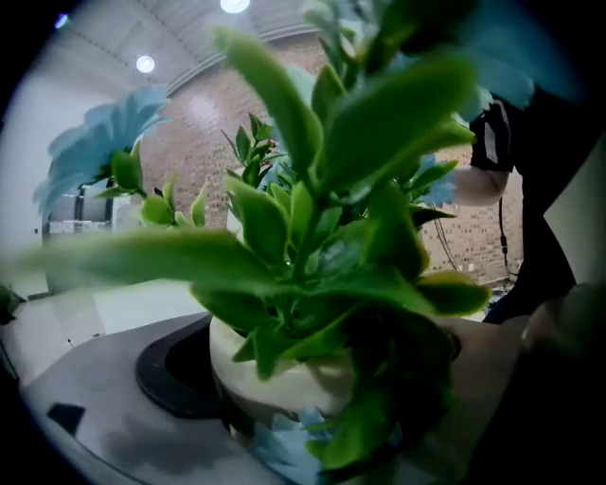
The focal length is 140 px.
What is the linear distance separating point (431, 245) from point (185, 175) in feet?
12.631

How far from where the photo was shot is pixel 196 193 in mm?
1880

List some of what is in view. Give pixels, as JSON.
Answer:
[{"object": "cream pot", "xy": [285, 374]}]

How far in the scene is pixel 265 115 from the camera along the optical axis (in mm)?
1670

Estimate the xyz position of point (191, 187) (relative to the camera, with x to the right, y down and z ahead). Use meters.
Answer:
(-1.897, -0.884, 1.895)

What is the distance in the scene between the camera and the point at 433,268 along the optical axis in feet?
4.692

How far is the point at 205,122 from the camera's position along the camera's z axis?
5.998 feet

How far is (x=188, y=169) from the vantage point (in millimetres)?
1898

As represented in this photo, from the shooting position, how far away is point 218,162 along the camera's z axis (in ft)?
5.904

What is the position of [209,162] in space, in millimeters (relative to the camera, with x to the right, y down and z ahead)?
(-1529, -1229, 1824)

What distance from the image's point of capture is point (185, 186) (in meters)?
1.920

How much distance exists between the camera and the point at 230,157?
1766 millimetres
